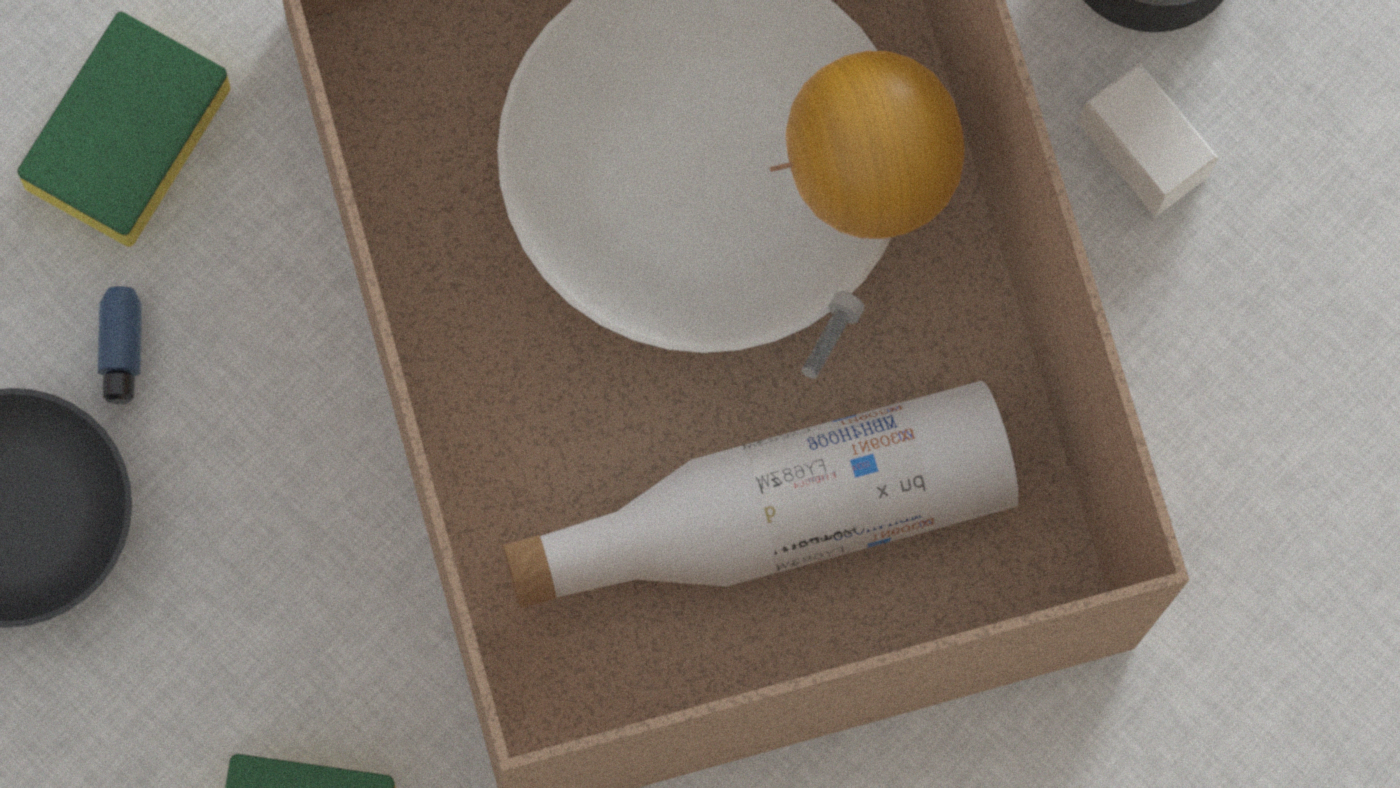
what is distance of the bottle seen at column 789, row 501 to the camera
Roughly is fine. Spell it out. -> One hundred eighty-one centimetres.
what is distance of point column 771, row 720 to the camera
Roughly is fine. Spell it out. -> One hundred seventy-five centimetres.
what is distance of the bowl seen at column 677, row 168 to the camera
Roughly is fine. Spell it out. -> One hundred ninety centimetres.
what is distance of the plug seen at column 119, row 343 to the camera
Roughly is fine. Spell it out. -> One hundred eighty-six centimetres.
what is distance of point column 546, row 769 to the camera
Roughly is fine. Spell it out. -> One hundred seventy centimetres.
